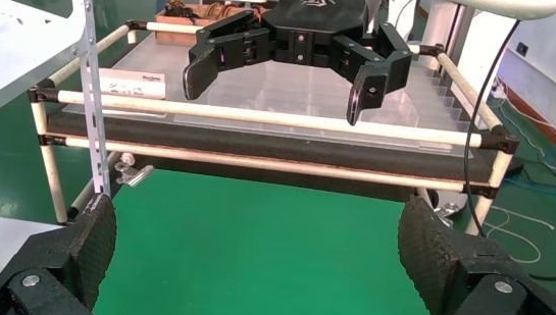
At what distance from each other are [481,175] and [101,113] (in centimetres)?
75.5

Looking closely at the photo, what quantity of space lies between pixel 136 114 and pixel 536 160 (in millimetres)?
2375

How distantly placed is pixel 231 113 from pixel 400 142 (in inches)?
15.37

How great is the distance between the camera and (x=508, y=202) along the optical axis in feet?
7.37

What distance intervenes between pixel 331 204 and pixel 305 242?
12.3 centimetres

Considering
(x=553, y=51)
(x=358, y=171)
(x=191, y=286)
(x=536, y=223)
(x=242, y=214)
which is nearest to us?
(x=191, y=286)

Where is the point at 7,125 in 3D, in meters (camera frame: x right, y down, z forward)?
(-1.597, -0.190, 2.488)

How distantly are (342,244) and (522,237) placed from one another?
1627mm

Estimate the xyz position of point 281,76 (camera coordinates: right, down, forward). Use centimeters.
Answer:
(0.5, -24.0, 135.7)

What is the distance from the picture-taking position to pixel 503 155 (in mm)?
920

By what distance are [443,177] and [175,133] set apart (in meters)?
0.60

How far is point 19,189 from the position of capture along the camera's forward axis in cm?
198.7

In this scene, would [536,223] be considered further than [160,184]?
Yes

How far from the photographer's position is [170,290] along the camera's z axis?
23.03 inches

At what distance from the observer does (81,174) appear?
6.674 feet

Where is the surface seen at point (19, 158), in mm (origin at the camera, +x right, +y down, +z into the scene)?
(-1355, 3, 2210)

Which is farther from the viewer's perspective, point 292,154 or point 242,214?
point 292,154

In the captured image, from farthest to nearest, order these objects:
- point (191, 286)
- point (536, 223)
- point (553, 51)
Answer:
point (553, 51) → point (536, 223) → point (191, 286)

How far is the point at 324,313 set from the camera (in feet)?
1.91

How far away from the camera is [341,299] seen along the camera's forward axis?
2.002 feet

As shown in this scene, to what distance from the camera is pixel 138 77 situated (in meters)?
1.10

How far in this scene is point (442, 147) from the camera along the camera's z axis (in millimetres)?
1042

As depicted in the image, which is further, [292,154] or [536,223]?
[536,223]
